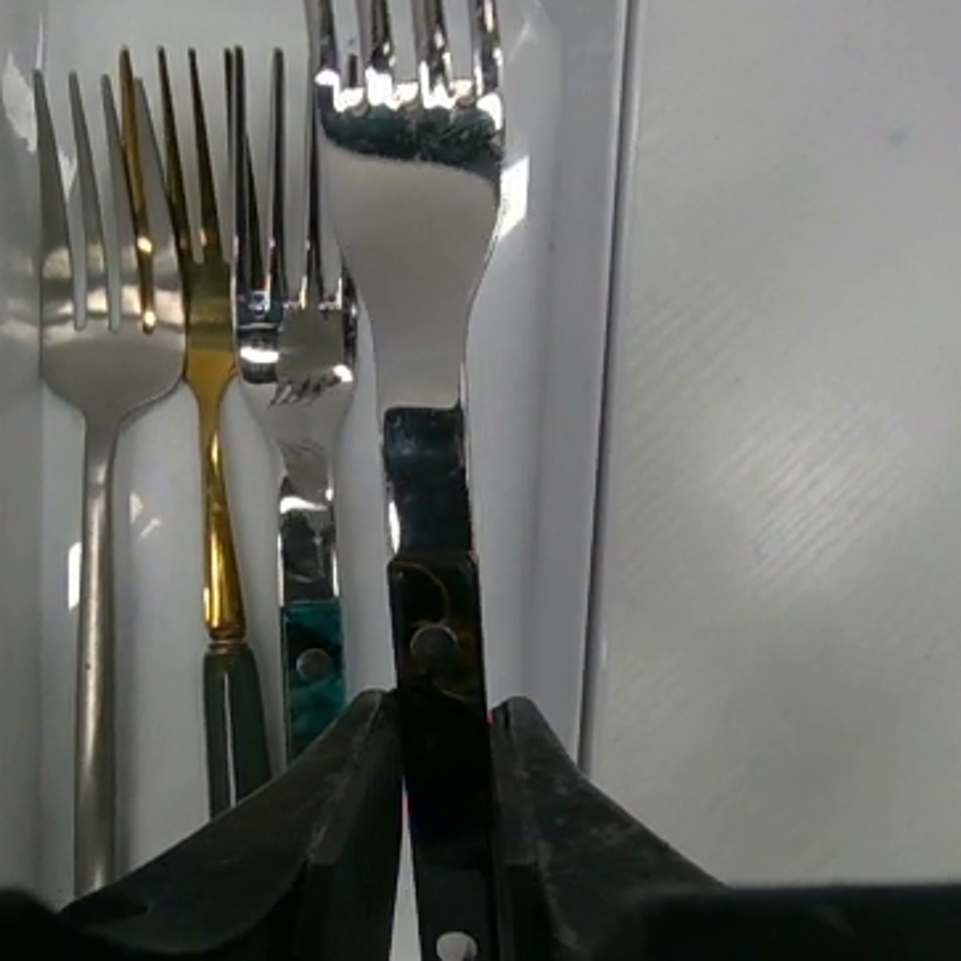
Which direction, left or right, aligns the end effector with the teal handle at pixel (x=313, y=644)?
left
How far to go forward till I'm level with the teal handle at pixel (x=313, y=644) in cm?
4.1
